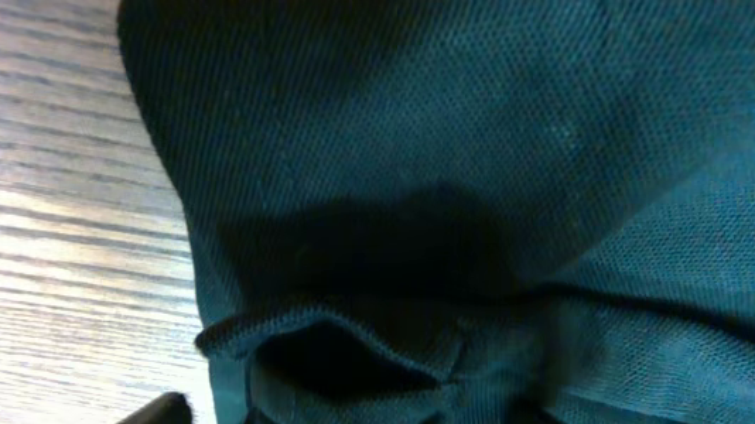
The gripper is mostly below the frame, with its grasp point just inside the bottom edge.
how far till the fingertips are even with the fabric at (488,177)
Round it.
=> around 1 cm
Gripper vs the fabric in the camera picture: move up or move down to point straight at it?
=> up
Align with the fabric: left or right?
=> right
